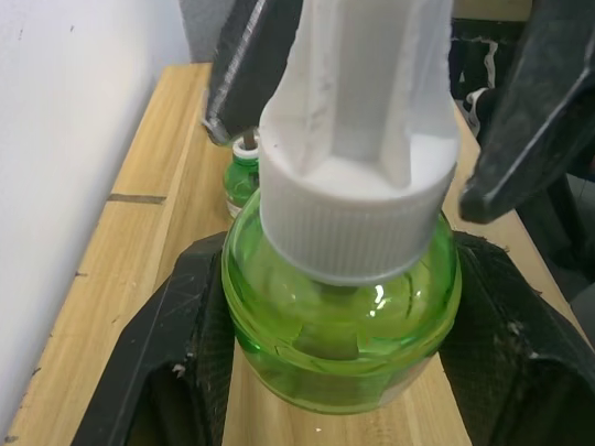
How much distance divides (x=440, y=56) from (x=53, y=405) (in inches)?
9.87

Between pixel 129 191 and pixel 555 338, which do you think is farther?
pixel 129 191

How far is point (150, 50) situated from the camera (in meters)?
0.523

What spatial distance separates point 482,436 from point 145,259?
0.254 meters

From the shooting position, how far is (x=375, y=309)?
64mm

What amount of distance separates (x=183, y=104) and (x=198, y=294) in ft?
1.305

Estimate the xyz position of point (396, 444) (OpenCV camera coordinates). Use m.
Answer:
(0.044, 0.099, 0.198)

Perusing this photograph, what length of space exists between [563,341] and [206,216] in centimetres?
27.2

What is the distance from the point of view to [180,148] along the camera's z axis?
0.377 m

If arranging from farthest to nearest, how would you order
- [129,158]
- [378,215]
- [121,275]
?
[129,158]
[121,275]
[378,215]

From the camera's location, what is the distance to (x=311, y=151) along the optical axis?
2.12 inches

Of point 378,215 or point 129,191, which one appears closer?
point 378,215

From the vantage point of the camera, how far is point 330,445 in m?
0.200

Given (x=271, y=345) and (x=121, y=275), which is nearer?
(x=271, y=345)

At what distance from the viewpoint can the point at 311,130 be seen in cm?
5.3

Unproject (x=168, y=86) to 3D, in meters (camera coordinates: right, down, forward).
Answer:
(-0.138, -0.145, 0.457)

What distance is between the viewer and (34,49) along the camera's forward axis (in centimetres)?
30.1

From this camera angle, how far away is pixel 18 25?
11.18 inches

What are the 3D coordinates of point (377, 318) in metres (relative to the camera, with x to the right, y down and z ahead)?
(0.012, 0.014, 0.065)

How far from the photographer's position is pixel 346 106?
0.051 metres

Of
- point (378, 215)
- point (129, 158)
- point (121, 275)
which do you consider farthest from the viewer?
point (129, 158)

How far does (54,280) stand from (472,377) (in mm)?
303

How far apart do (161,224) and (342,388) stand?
0.867ft
